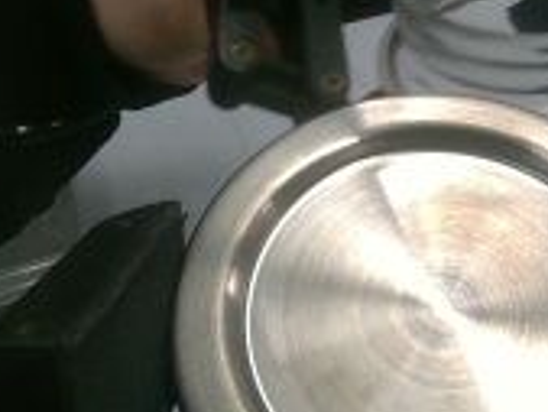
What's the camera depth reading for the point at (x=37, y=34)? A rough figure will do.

27 cm

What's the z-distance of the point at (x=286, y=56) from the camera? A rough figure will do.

17 cm

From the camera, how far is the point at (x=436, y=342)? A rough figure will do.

8 cm

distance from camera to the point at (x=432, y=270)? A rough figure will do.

8 cm

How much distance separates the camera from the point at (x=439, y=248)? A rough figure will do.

8 cm

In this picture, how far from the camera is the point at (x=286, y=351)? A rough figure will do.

8 cm

